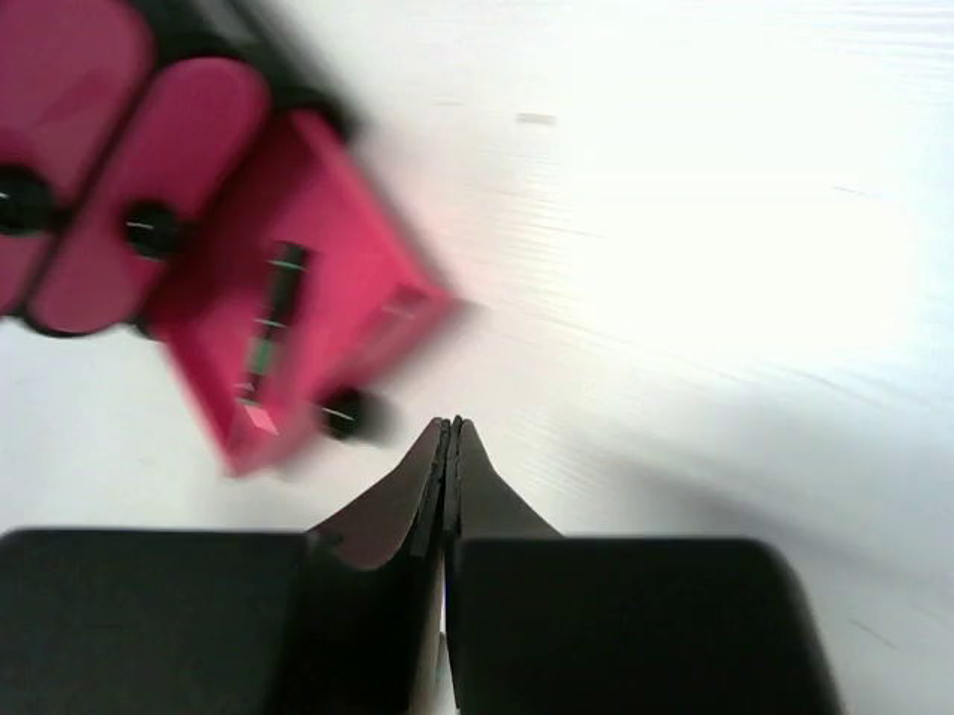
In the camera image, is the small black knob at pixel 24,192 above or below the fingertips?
Above
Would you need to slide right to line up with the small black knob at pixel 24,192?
Nope
